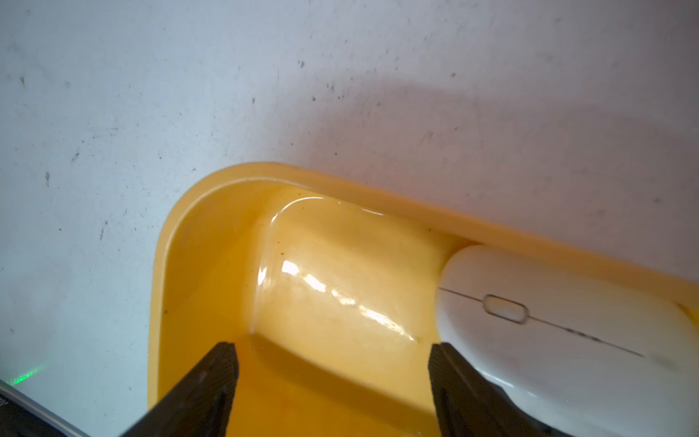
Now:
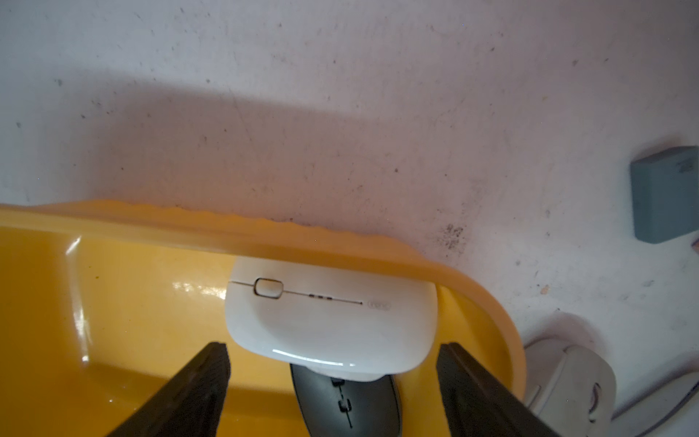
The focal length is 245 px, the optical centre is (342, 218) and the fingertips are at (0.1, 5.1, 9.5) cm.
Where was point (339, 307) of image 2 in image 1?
[609, 353]
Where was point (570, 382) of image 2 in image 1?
out of view
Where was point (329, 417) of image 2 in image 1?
out of view
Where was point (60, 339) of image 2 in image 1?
[238, 305]
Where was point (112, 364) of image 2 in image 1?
[269, 339]
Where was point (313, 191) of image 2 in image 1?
[538, 207]
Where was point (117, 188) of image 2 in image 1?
[325, 172]
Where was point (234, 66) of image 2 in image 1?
[487, 61]
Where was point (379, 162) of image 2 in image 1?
[634, 187]
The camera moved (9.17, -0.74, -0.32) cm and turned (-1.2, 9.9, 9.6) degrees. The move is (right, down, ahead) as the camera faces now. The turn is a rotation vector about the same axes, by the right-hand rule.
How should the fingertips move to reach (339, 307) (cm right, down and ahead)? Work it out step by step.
In image 1: (609, 353)
Lens distortion: small
Corrected for the turn = (609, 353) rotated by (1.2, -9.9, -9.6) degrees = (543, 291)
Disparity in x = 543 - 339 = 204 px
Pixels from centre = 543 - 342 = 201 px
Depth = (focal length * move right - pixels from centre * move ahead) / disparity = (245 * 9.17 - 201 * (-0.32)) / 204 = (2246.65 - (-64.32)) / 204 = 2310.97 / 204 = 11.3 cm
Right of the camera: about -0.1 cm
Down from the camera: about 3.8 cm
Offset = (right, down, depth) - fingertips = (-0.1, 3.8, 11.3) - (0.1, 5.1, 9.5) = (-0.2, -1.3, 1.8) cm
Between the fingers? no
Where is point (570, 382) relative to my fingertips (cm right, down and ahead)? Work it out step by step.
In image 1: out of view, so can't triangulate
Depth: about 14.5 cm
Right of the camera: about 13.6 cm
Down from the camera: about 9.1 cm
Offset = (right, down, depth) - fingertips = (13.6, 9.1, 14.5) - (0.1, 5.1, 9.5) = (13.5, 4.0, 5.0) cm
Between the fingers? no
